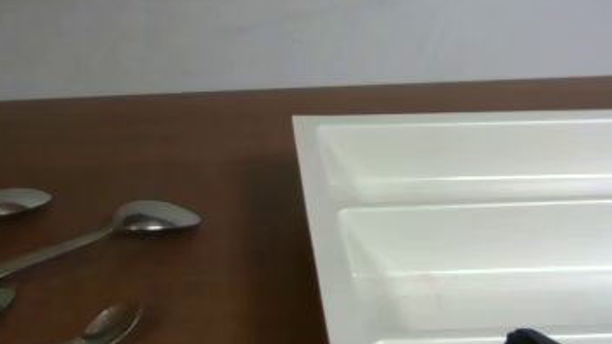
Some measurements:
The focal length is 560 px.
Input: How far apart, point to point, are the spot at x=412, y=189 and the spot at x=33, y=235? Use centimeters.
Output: approx 28.3 centimeters
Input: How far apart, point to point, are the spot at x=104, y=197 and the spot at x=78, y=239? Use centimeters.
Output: approx 5.5 centimeters
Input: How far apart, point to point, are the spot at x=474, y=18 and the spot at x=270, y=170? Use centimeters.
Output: approx 30.3 centimeters
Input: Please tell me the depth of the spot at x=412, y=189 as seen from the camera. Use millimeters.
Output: It's roughly 442 millimeters from the lens.
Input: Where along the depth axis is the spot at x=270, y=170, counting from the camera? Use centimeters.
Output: 47.1 centimeters.
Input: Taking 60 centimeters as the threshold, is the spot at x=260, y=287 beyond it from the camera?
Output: no
